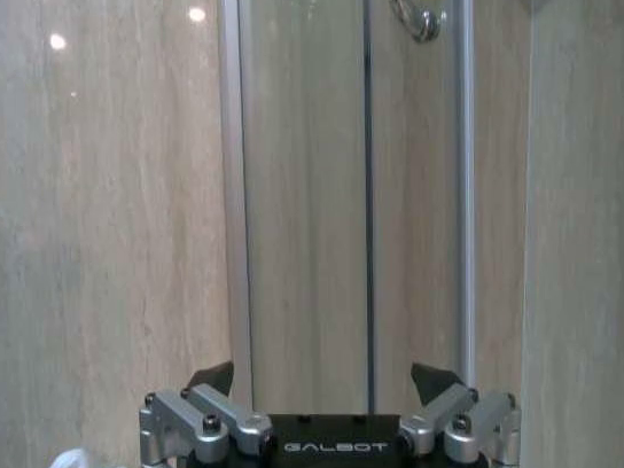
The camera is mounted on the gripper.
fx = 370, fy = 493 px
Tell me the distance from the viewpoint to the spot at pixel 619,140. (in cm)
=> Roughly 89.0 cm.
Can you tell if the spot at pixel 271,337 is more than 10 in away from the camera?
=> Yes
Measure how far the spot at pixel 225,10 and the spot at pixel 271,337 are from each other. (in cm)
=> ~44.0 cm
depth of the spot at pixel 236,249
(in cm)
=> The camera is 67.1 cm from the spot at pixel 236,249.
